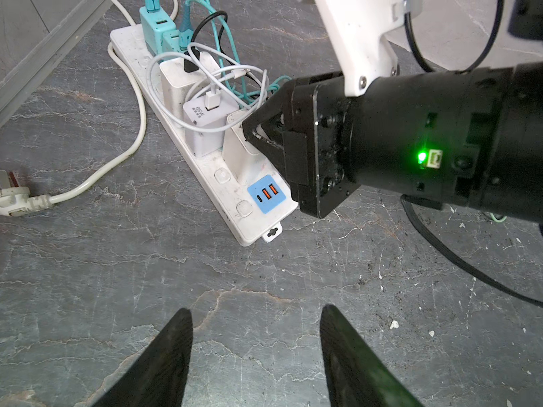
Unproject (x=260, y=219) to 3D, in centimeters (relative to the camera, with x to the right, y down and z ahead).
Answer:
(-1.2, 1.6, 24.3)

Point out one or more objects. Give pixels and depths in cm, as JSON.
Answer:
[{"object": "white power strip", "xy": [242, 226], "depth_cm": 23.5}, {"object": "white plug", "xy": [242, 158], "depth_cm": 21.2}]

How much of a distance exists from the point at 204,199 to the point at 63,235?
13.9 cm

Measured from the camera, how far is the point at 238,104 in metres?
0.218

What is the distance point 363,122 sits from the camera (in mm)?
113

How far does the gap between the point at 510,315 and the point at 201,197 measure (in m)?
0.440

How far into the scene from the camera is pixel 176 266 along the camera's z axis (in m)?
0.233

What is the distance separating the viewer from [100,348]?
195 millimetres

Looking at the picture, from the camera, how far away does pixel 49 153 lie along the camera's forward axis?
229 millimetres

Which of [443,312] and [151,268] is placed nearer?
[151,268]

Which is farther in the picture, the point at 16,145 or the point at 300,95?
the point at 16,145

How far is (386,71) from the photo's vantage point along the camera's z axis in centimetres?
12.6

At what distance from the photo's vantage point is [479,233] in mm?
373

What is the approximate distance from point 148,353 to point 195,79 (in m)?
0.210

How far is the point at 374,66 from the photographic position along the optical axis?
0.382ft

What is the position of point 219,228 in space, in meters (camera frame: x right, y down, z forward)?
(-0.060, 0.026, 0.257)

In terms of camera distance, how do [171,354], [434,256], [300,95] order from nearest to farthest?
[171,354] < [300,95] < [434,256]

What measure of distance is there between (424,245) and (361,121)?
0.292 metres
